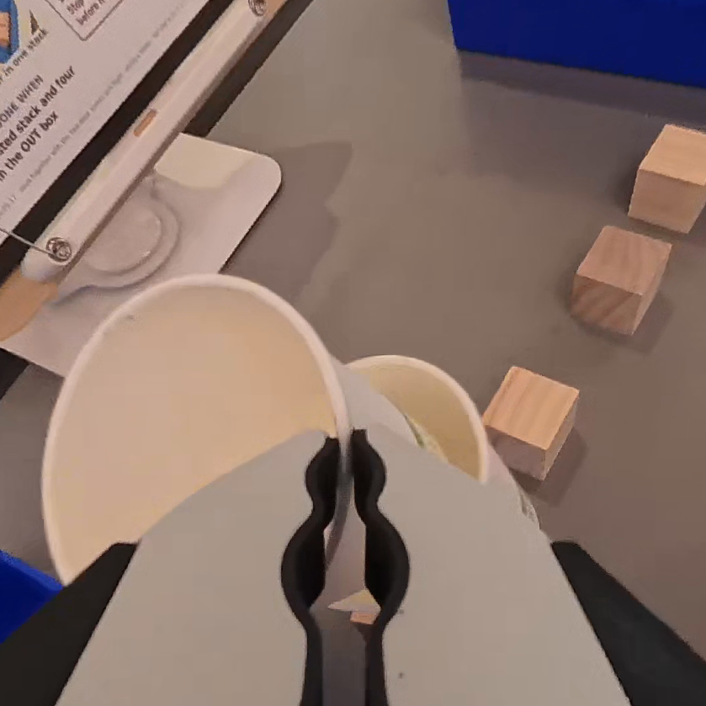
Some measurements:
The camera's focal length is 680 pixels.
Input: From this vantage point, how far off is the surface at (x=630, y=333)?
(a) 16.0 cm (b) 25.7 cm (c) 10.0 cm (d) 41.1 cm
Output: (d)
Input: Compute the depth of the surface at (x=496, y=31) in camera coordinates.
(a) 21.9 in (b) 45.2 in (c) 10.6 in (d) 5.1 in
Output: (a)
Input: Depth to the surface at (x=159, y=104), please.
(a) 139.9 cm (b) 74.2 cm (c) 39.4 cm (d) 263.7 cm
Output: (c)
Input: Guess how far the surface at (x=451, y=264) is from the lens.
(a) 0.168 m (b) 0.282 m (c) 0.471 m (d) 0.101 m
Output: (c)
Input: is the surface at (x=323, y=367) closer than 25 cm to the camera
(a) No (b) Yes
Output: (b)
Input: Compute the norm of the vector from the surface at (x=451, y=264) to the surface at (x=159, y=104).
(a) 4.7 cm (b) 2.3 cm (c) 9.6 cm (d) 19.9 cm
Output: (d)
